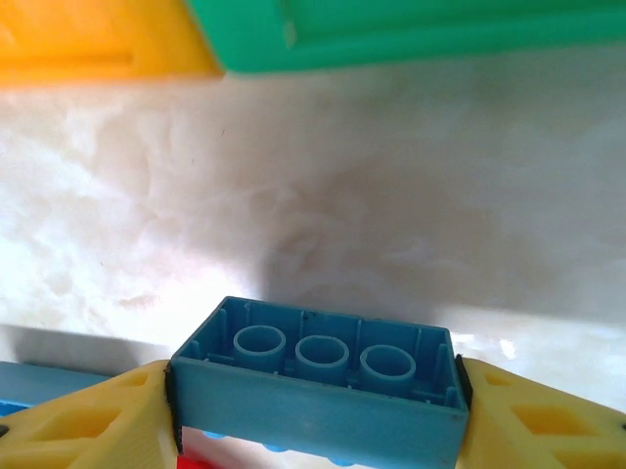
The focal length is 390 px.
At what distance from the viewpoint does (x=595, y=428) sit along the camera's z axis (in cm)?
6.5

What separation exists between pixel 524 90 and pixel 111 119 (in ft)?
0.392

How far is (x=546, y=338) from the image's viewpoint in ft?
0.367

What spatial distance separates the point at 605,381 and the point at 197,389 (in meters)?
0.115

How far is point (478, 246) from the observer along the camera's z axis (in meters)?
0.108

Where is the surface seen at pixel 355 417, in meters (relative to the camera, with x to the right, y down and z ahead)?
(0.008, 0.036, 0.076)

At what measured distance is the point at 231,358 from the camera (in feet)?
0.295

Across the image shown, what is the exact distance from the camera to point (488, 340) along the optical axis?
0.116 m

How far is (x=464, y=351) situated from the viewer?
0.388 ft

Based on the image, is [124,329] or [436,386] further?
[124,329]

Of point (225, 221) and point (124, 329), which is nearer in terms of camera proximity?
point (225, 221)

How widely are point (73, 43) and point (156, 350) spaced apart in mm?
106

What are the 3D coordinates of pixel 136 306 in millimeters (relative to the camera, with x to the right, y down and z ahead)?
(-65, 25, 140)

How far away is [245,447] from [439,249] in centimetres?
10.6

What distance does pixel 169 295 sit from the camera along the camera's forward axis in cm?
13.6

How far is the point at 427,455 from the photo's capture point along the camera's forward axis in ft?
0.251

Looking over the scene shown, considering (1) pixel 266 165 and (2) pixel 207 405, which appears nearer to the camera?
(2) pixel 207 405

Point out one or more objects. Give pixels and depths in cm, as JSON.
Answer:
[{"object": "green bin", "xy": [411, 30], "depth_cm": 6.6}, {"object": "blue lego", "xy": [318, 376], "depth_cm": 8.5}]
